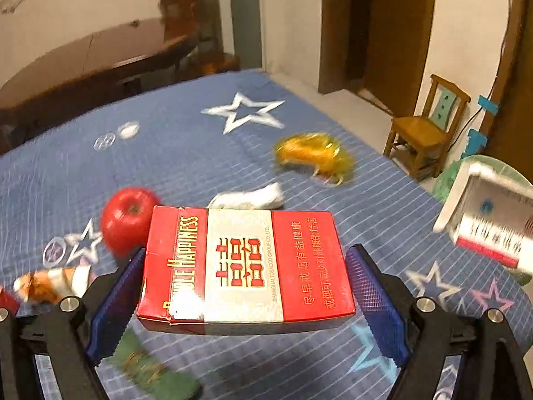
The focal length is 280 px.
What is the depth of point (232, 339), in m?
0.215
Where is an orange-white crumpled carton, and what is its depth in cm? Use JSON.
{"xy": [51, 282], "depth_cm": 20.1}
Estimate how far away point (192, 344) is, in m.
0.210
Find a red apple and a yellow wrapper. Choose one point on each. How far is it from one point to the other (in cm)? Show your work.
Red apple: pixel (128, 221), depth ≈ 24.7 cm
Yellow wrapper: pixel (312, 154), depth ≈ 36.2 cm
Gap across the image ≈ 21.4 cm
Depth gap = 36.2 - 24.7 = 11.5 cm
Straight-line distance = √(gap across the image² + depth gap²) = √(21.4² + 11.5²) = 24.3 cm
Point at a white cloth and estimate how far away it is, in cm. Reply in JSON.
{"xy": [249, 199], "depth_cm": 31.8}
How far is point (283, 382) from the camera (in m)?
0.182
